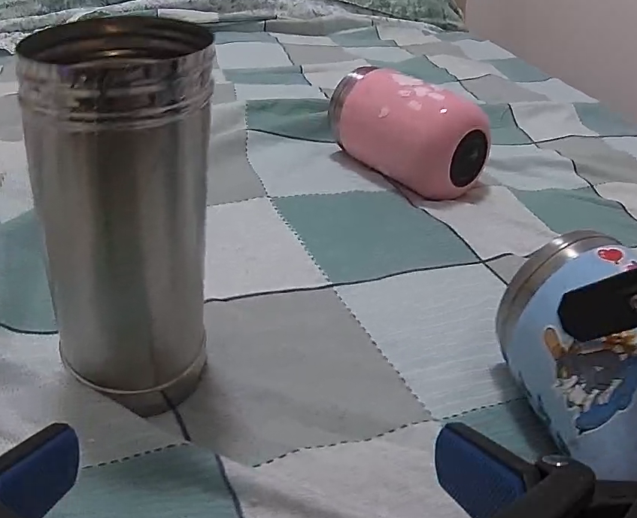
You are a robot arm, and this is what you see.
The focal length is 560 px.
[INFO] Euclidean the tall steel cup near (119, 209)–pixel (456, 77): 25.3 inches
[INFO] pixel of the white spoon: White spoon not visible
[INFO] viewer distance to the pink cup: 15.5 inches
